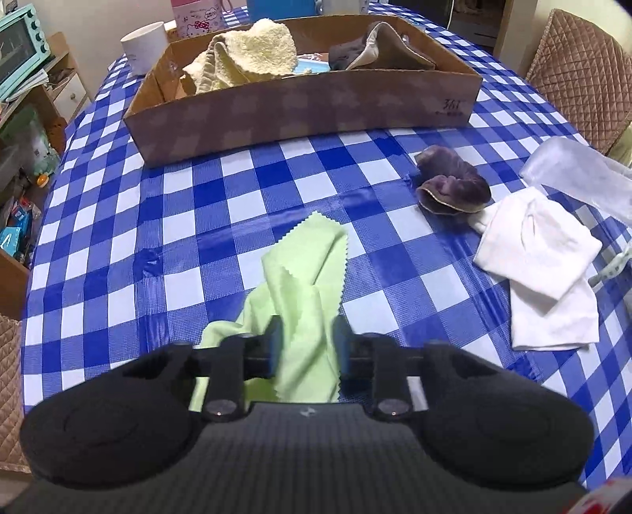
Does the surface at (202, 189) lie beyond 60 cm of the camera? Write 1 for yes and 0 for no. 0
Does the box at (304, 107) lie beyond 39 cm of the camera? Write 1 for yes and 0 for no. 0
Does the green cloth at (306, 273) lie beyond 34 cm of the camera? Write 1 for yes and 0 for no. 0
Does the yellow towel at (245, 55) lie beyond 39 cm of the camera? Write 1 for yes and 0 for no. 0
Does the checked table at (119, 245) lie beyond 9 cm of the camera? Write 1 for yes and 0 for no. 1
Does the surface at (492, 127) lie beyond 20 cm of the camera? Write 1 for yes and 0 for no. 1
